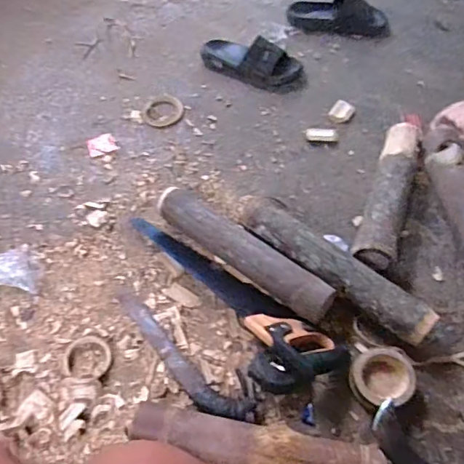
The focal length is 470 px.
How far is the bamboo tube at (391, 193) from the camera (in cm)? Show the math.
Edges: (417, 116), (371, 268)
Actual size ≈ 29.8 cm
Size in the image = √((417 - 371)² + (268 - 116)²) = 159 px
Depth = focal length × actual size / size in the image = 470 × 29.8 / 159 = 88.1 cm
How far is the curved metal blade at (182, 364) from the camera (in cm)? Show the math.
Edges: (117, 297), (255, 419)
Actual size ≈ 30.1 cm
Size in the image = √((255 - 117)² + (419 - 297)²) = 184 px
Depth = focal length × actual size / size in the image = 470 × 30.1 / 184 = 76.9 cm
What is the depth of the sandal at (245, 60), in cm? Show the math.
Edges: (203, 44), (301, 82)
Actual size ≈ 25.1 cm
Size in the image = √((301 - 203)² + (82 - 44)²) = 105 px
Depth = focal length × actual size / size in the image = 470 × 25.1 / 105 = 112.4 cm
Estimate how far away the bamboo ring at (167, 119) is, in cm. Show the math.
Edges: (142, 111), (184, 111)
Actual size ≈ 9.8 cm
Size in the image = 184 - 142 = 42 px
Depth = focal length × actual size / size in the image = 470 × 9.8 / 42 = 109.7 cm
